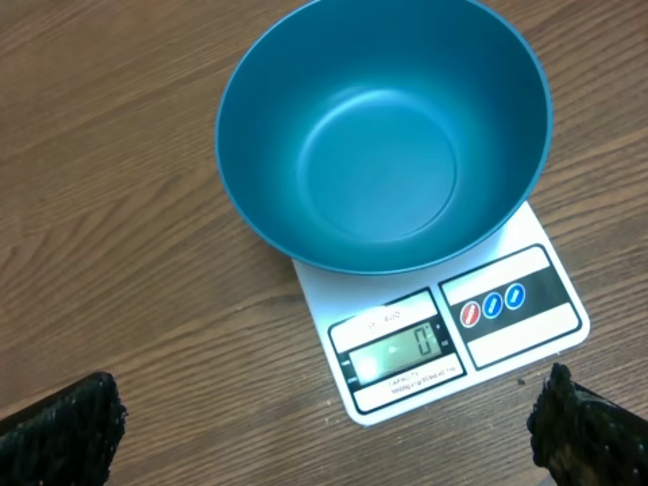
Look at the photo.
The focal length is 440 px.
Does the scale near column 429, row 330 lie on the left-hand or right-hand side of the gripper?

Right

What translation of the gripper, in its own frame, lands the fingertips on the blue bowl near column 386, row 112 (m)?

Right by 0.034 m, up by 0.022 m, forward by 0.229 m

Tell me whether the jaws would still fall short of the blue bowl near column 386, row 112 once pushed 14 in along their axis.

No

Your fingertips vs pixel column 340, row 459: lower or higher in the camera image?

Higher

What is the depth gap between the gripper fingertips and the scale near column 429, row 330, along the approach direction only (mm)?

Roughly 144 mm

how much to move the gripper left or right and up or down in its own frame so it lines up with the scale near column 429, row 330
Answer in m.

Right by 0.057 m, down by 0.091 m

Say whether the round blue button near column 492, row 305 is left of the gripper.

No

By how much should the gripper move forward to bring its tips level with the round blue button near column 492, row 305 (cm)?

Roughly 15.0 cm

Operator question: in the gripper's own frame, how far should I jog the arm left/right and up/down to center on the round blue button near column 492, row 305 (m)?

Right by 0.094 m, down by 0.077 m

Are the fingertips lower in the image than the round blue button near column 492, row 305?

Yes

